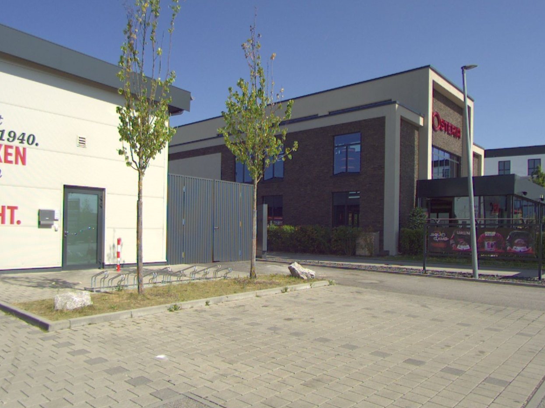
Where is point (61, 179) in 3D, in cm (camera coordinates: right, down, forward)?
(-588, -67, 1152)

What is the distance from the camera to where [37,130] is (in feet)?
36.3

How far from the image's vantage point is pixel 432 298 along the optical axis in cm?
895

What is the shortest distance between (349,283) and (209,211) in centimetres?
700

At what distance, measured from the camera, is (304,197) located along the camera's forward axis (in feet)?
79.0

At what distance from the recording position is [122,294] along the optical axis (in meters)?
7.35

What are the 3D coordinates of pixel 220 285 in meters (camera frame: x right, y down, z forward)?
(-1.11, 1.67, 9.06)

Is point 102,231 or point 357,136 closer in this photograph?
point 102,231

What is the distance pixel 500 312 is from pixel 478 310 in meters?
0.34

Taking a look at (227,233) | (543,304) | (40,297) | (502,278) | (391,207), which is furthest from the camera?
(391,207)

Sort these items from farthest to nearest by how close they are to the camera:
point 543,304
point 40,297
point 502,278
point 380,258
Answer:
point 380,258
point 502,278
point 543,304
point 40,297

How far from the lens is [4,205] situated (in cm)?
1035

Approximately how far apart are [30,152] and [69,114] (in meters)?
1.58

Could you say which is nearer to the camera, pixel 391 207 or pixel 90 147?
pixel 90 147

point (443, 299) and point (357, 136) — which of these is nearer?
point (443, 299)

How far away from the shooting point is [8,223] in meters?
10.4

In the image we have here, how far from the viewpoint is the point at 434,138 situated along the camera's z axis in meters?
26.4

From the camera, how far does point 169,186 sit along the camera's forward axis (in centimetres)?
1458

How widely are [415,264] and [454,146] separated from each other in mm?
15655

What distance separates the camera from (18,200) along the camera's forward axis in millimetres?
10633

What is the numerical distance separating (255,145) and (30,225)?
630 centimetres

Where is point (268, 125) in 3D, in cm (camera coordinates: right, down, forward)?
(-10, -181, 1057)

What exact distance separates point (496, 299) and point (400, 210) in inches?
539
